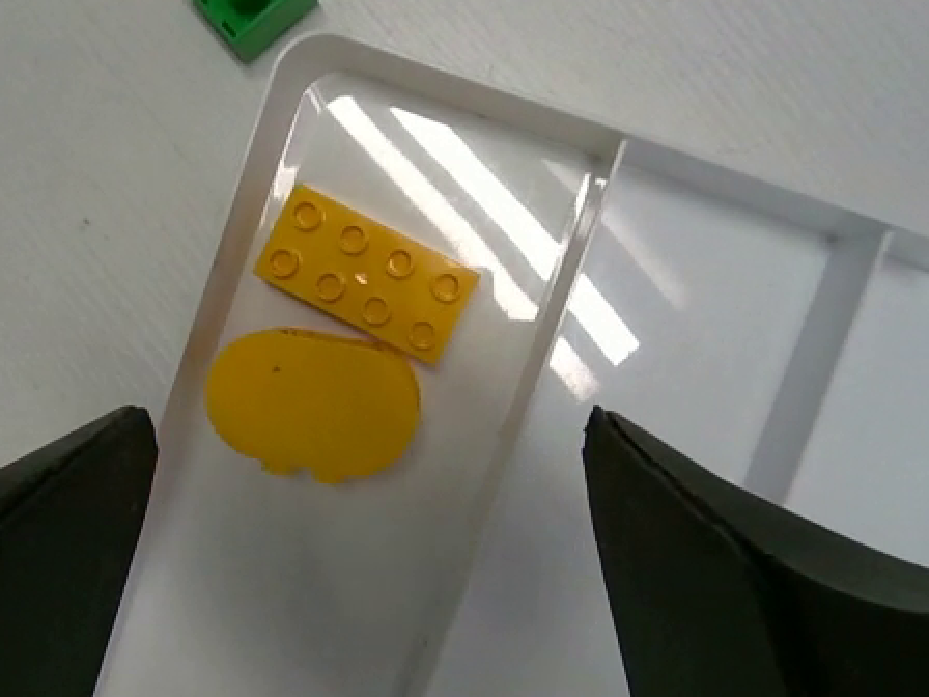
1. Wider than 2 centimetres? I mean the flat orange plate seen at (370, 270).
yes
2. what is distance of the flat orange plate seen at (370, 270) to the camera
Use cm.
roughly 24.9 centimetres
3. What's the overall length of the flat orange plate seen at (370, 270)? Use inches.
roughly 2.5 inches
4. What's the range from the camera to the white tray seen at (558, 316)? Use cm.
roughly 26.6 centimetres
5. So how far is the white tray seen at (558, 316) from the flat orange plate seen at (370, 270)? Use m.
roughly 0.065 metres
